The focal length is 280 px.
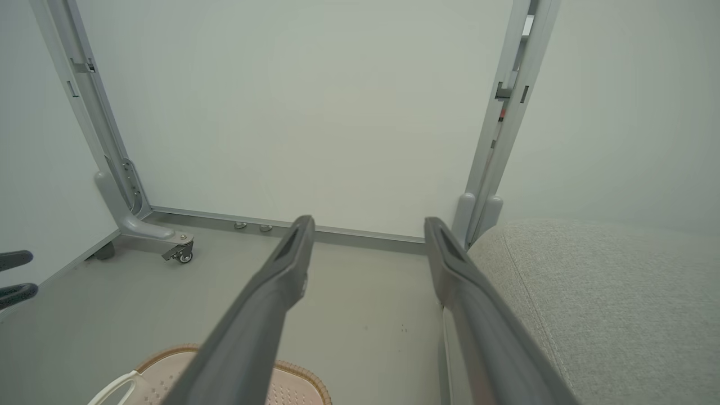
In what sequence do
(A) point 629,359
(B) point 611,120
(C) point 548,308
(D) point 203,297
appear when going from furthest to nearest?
(D) point 203,297
(B) point 611,120
(C) point 548,308
(A) point 629,359

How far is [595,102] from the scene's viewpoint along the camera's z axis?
0.547 meters

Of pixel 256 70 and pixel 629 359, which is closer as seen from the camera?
pixel 629 359

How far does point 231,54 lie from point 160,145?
338 millimetres

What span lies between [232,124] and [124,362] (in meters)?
0.550

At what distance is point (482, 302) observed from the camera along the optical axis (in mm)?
73

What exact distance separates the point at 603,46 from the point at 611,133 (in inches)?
7.09

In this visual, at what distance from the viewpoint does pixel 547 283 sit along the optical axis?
0.989ft

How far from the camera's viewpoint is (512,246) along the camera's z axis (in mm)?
373

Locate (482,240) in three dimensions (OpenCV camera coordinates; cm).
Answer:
(19.5, 6.3, 43.6)

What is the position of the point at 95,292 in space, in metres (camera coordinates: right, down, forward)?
(-0.652, 0.227, 0.652)

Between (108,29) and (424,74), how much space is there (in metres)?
0.718

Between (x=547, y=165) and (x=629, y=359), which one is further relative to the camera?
(x=547, y=165)

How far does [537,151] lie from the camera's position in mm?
613

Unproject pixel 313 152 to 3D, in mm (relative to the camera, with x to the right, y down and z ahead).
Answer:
(-116, -121, 686)

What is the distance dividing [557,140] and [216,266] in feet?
2.931

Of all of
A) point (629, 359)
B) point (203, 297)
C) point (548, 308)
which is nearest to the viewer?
point (629, 359)

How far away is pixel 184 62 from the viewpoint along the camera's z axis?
2.019 feet

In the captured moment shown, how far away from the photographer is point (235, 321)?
67mm

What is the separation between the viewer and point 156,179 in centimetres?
78.8

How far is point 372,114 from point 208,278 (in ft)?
1.920

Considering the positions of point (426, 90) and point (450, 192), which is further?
point (450, 192)

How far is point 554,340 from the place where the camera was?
251 mm
